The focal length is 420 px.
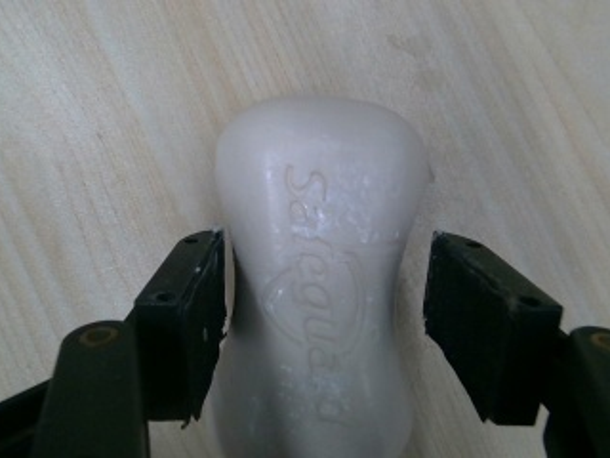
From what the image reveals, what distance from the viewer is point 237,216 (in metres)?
0.08

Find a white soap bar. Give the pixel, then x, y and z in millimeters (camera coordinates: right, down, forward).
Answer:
(319, 287), at (3, 11, 76)

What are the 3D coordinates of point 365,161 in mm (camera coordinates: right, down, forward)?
(11, -12, 77)

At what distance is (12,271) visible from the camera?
0.371ft

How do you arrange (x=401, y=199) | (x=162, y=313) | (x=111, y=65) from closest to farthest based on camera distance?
1. (x=162, y=313)
2. (x=401, y=199)
3. (x=111, y=65)

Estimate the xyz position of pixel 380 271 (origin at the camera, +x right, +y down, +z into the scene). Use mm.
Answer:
(14, 8, 79)

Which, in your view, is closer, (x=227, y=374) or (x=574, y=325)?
(x=227, y=374)

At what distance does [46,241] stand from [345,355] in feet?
0.30

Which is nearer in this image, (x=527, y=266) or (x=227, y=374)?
(x=227, y=374)

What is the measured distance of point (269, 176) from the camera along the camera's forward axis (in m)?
0.08

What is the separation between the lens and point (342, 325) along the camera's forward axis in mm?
76

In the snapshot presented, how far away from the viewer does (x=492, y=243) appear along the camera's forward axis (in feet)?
0.41

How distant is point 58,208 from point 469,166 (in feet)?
0.39

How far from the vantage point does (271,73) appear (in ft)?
0.38

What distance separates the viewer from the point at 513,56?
0.403ft

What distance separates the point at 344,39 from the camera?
0.388 ft

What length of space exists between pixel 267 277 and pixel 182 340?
0.063 feet

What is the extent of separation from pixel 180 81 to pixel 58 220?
52mm
